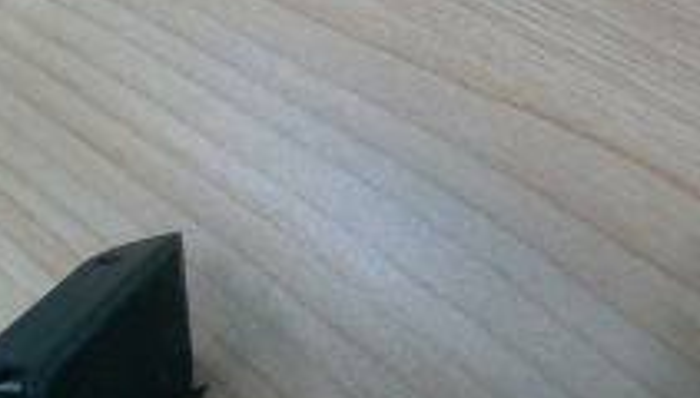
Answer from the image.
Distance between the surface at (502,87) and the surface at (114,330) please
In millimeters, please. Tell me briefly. The estimated distance from the surface at (114,330) to the surface at (502,87) is 82 millimeters.
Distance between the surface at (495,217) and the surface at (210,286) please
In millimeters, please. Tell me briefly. The estimated distance from the surface at (210,286) to the surface at (495,217) is 45 millimeters.
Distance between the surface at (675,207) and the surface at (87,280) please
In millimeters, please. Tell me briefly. The estimated distance from the surface at (87,280) to the surface at (675,207) is 87 millimeters.
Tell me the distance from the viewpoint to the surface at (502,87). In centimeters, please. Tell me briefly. The surface at (502,87) lies at roughly 12.7 centimeters from the camera.
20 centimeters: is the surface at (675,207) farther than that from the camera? no
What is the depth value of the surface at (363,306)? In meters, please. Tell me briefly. The camera is separated from the surface at (363,306) by 0.106 meters.
